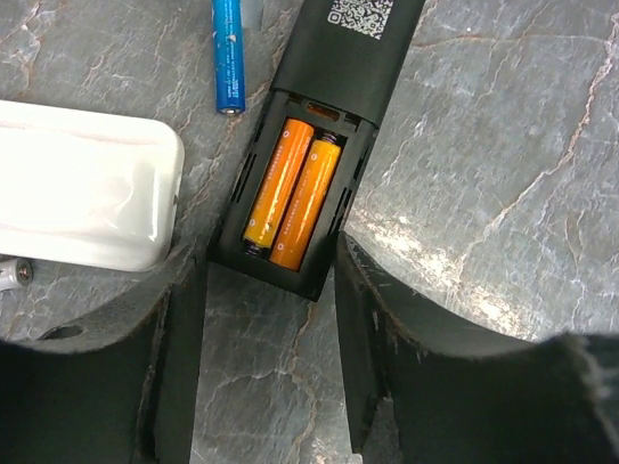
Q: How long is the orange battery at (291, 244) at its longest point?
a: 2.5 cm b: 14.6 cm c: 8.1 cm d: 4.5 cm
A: d
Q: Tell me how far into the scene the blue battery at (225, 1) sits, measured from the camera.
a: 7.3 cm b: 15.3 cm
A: b
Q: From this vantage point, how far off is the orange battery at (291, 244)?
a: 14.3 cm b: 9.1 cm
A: a
